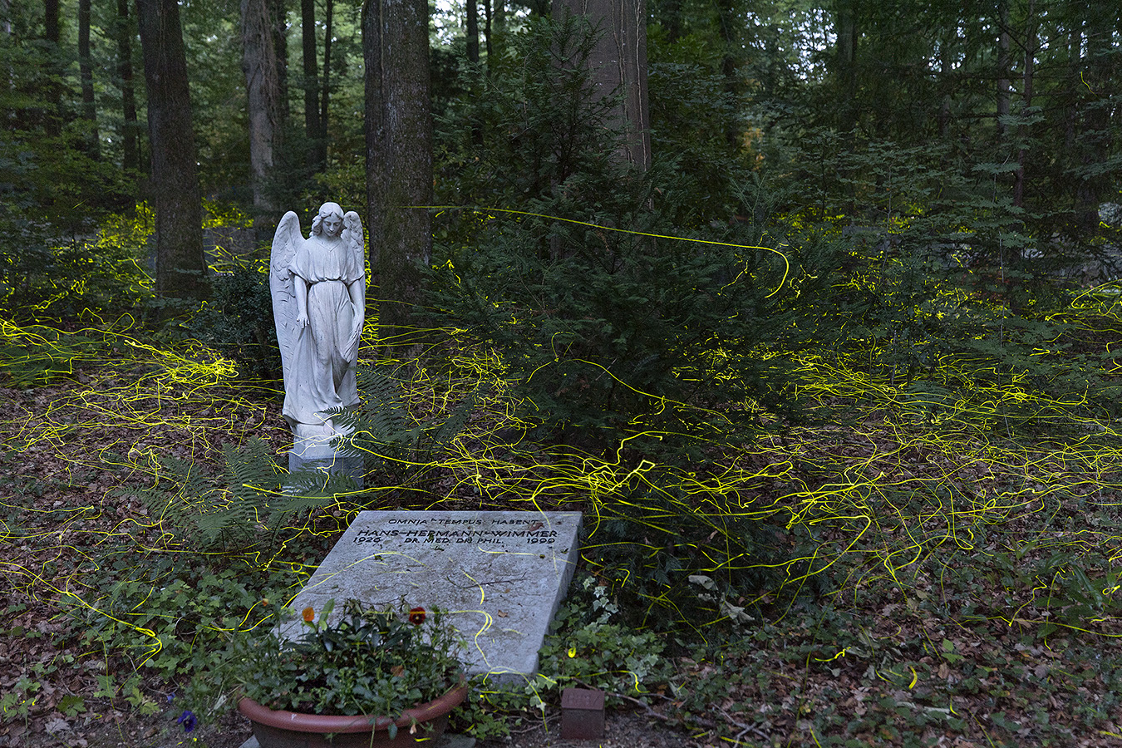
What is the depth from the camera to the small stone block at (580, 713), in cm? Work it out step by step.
Opposite edges: (582, 688), (582, 739)
Actual size across the line of sight ≈ 21.1 cm
Size in pixels = 739 − 688 = 51 px
Focal length ≈ 850 px
Distance = focal length × actual size / size in pixels = 850 × 21.1 / 51 = 351.7 cm
